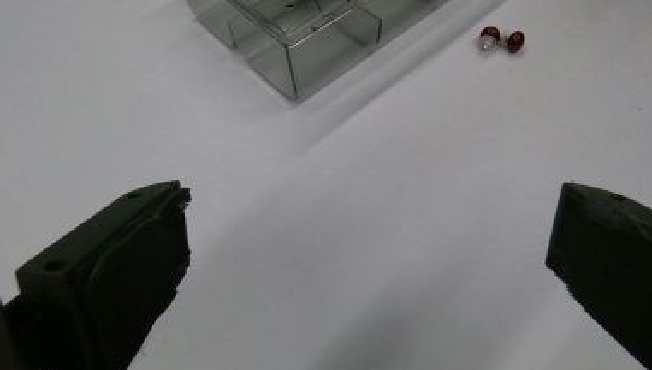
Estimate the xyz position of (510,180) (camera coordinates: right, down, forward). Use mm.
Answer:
(91, -2, 179)

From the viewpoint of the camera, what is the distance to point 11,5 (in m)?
0.280

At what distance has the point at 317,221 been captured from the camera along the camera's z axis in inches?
6.98

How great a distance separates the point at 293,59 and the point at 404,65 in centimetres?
7.7

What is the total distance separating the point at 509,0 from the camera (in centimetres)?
24.2

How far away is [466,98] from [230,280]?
0.157 metres

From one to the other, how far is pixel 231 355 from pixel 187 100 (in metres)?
0.145

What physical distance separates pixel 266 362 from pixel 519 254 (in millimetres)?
118

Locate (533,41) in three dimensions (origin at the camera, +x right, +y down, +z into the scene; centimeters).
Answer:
(12.7, -8.8, 22.3)

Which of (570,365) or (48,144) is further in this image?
(48,144)

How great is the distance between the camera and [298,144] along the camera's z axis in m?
0.200

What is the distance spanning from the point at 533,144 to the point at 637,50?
0.102m

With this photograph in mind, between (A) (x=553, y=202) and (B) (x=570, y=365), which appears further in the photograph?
(A) (x=553, y=202)

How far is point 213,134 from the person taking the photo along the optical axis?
0.683 ft

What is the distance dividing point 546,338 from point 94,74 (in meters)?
0.284

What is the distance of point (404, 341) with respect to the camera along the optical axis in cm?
14.8

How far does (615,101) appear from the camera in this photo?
0.196m

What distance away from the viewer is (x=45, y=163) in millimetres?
207

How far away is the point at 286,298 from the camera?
16.1 cm

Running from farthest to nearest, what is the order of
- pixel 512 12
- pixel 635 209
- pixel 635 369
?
pixel 512 12 > pixel 635 369 > pixel 635 209

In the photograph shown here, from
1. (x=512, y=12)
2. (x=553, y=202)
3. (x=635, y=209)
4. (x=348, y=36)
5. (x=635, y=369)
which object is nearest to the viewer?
(x=635, y=209)

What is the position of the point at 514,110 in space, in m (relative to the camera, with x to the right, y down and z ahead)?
(0.103, -0.041, 0.199)
